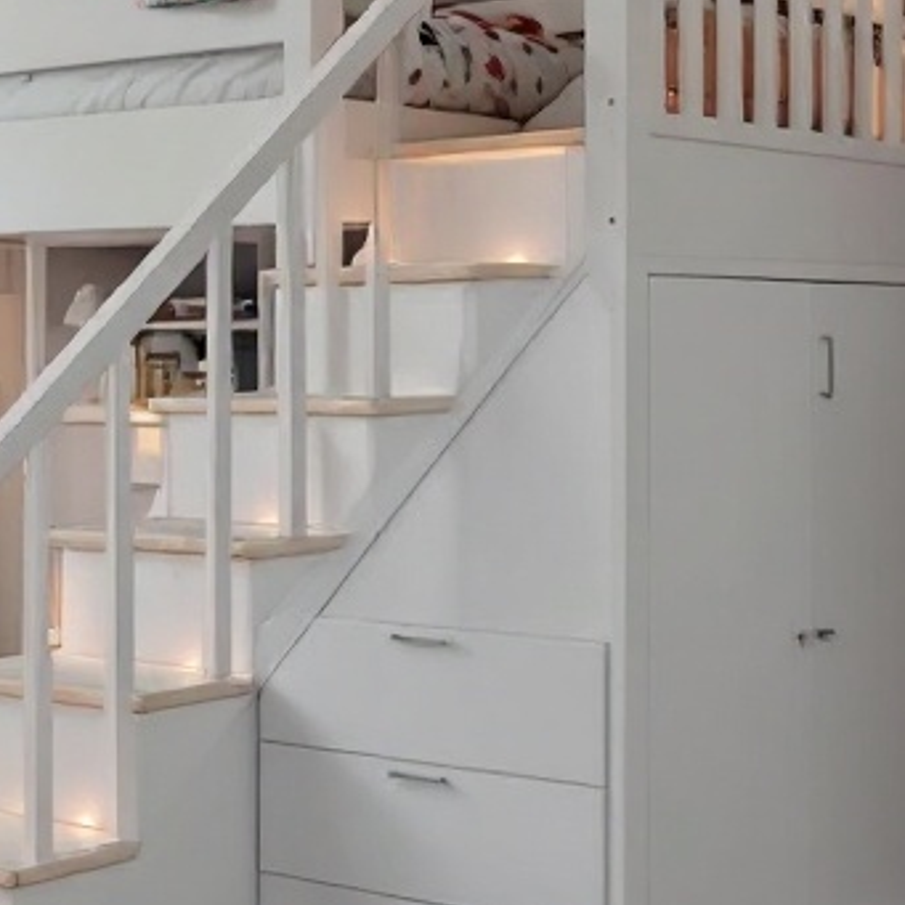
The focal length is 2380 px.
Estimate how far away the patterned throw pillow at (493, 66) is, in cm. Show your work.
Edges: (408, 44), (582, 72)
Physical size ≈ 30.1 cm
Apparent size = √((582 - 408)² + (72 - 44)²) = 176 px
Distance = focal length × physical size / apparent size = 2380 × 30.1 / 176 = 407.0 cm
